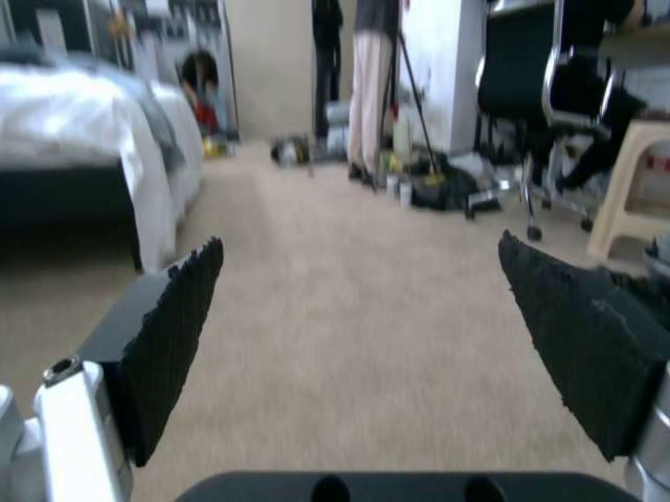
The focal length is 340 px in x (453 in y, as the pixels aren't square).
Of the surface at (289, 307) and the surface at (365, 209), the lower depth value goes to the surface at (289, 307).
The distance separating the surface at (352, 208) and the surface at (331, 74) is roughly 2.84 m.
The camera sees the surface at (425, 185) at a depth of 2.22 m.
